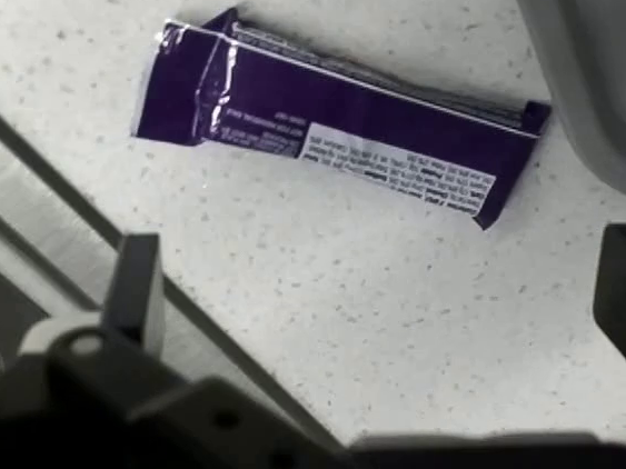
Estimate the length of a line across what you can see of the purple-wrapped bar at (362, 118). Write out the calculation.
Physical size ≈ 13.4 cm
Edge pixels: (152, 62), (527, 162)
Size in the image = sqrt((527 - 152)^2 + (162 - 62)^2) = 388 px
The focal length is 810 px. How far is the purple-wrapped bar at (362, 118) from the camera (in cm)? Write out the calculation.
Distance = focal length * physical size / size in the image = 810 * 13.4 / 388 = 28.0 cm
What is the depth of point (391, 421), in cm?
35.7
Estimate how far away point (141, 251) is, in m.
0.15
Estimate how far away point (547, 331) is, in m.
0.34
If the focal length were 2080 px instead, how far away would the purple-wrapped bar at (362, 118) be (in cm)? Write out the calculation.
Distance = focal length * physical size / size in the image = 2080 * 13.4 / 388 = 71.8 cm
